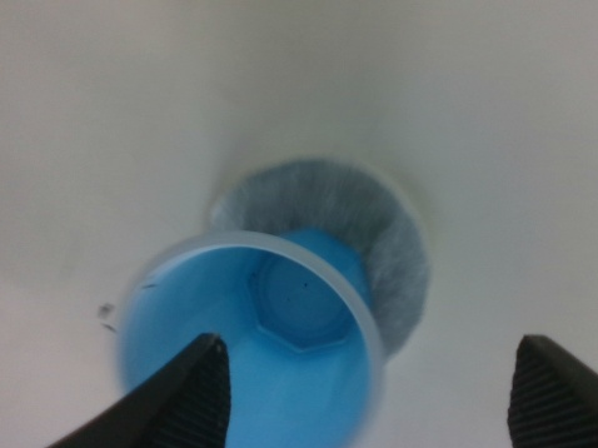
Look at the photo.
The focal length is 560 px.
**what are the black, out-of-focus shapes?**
gripper fingers

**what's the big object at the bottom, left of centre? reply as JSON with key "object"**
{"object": "blue cup"}

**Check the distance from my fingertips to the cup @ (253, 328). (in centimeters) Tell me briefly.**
The distance separating the cup @ (253, 328) from the fingertips is 10.5 centimeters.

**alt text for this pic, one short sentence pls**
A blue cup near a gripper's black fingers, with a round grey patch on a pale surface behind it.

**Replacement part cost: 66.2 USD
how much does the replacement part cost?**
66.2 USD

